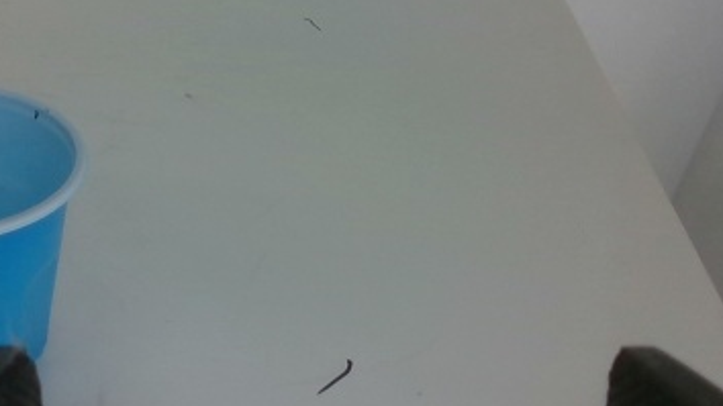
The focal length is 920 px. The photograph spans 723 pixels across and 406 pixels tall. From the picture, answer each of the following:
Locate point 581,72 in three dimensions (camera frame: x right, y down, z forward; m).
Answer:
(0.125, -0.075, 0.540)

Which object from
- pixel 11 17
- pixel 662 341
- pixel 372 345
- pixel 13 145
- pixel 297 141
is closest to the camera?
pixel 13 145

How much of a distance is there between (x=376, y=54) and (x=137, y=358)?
10.23 inches

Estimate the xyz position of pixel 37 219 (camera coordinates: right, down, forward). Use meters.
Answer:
(-0.086, 0.004, 0.242)

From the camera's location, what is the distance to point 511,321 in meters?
0.35

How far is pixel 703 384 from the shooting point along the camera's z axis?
0.11 meters

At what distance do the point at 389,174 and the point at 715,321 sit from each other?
0.470 ft

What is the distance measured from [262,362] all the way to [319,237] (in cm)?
7.4

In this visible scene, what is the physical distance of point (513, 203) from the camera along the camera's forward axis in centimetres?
41.9

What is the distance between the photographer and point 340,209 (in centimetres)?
38.7

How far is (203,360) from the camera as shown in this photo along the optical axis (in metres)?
0.30

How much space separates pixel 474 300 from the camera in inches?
14.10

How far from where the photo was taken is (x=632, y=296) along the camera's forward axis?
0.38 metres

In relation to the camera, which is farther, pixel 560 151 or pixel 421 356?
pixel 560 151

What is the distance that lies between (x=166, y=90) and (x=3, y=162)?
157 millimetres

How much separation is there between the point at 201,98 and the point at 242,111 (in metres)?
0.02

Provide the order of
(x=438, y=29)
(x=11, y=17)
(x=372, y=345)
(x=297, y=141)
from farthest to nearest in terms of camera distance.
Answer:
(x=438, y=29) > (x=11, y=17) > (x=297, y=141) > (x=372, y=345)

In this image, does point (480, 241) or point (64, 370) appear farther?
point (480, 241)

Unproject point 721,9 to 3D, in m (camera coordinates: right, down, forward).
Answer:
(0.251, -0.136, 0.668)

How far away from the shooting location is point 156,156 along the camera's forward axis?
15.36 inches

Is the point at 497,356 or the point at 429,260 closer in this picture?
the point at 497,356

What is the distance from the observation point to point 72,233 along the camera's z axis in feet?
1.11

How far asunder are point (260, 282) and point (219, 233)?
0.03 metres
